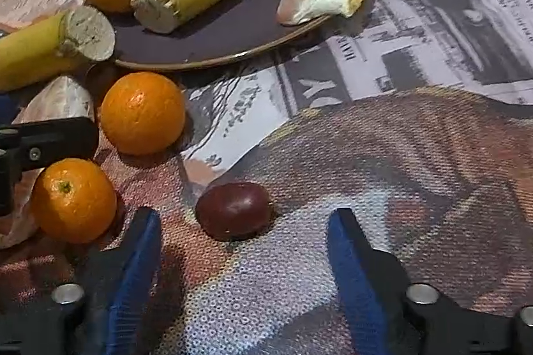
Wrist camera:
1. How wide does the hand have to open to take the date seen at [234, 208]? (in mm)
roughly 28 mm
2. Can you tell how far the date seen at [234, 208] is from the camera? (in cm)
roughly 13.0 cm
